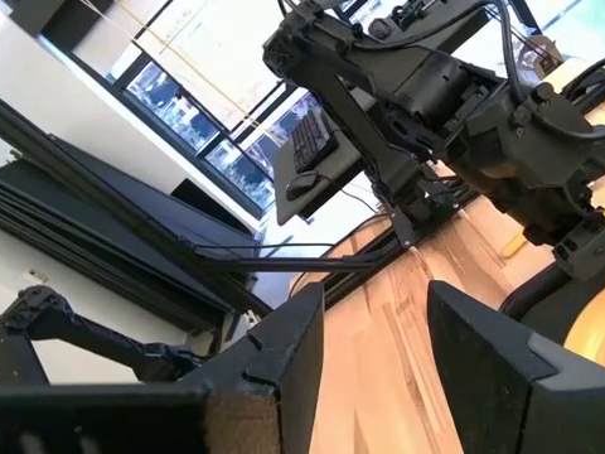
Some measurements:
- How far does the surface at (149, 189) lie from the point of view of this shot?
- Its depth is about 349.8 cm.
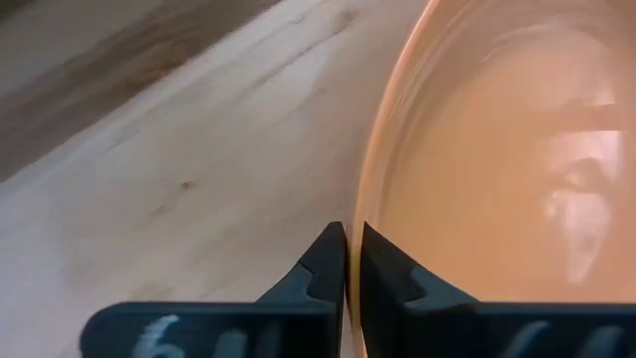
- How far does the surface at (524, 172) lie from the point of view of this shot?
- Its depth is about 13.7 cm.
